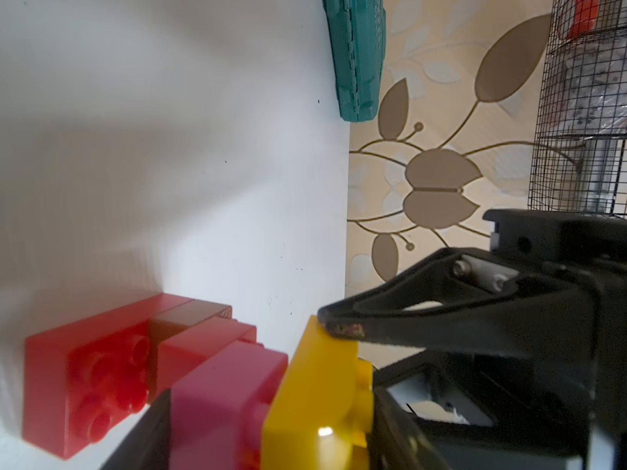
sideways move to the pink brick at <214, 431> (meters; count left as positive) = +0.014
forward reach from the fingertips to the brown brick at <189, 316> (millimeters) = 38
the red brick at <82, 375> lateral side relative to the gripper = left
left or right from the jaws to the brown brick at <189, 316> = left
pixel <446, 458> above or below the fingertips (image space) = below
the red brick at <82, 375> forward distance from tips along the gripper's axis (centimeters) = 0.6
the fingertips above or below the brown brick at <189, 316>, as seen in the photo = below
